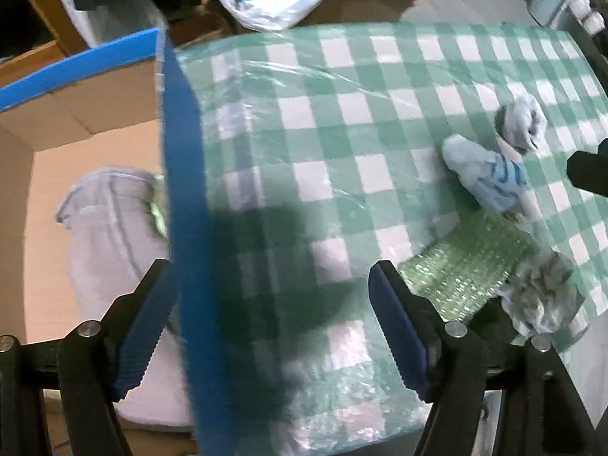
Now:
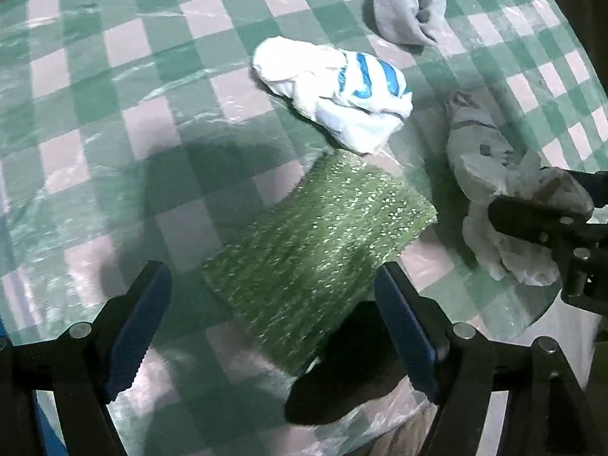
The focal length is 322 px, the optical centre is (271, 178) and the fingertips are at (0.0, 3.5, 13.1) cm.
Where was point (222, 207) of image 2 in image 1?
[416, 232]
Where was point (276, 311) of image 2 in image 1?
[450, 294]
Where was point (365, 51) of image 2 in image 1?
[499, 151]
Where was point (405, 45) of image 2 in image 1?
[517, 147]
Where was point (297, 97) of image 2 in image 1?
[465, 175]
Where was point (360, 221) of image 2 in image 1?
[496, 247]
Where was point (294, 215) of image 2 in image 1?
[460, 242]
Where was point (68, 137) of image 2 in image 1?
[316, 164]
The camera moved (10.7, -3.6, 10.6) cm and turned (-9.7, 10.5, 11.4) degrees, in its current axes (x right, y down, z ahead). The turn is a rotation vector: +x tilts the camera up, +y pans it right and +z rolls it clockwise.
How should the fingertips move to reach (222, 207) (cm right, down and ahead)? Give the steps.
Same point in image 1: (416, 232)
Lens distortion: too large to triangulate
Estimated depth ≈ 17.9 cm
Right of the camera = (x - centre x) × depth / focal length = (222 - 271) × 17.9 / 322 = -2.7 cm
Down from the camera = (y - centre y) × depth / focal length = (207 - 178) × 17.9 / 322 = 1.6 cm
Offset = (right, down, depth) - fingertips = (-2.7, 1.6, 17.9) - (0.0, 3.5, 13.1) = (-2.7, -1.9, 4.8) cm
If I closed now, would that point be between the fingertips? no
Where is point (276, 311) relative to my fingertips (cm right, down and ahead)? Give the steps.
Same point in image 1: (450, 294)
Lens distortion: too large to triangulate
Estimated depth ≈ 13.8 cm
Right of the camera ≈ 0.2 cm
Down from the camera ≈ 6.1 cm
Offset = (right, down, depth) - fingertips = (0.2, 6.1, 13.8) - (0.0, 3.5, 13.1) = (0.2, 2.6, 0.7) cm
If I closed now, would that point be between the fingertips? no
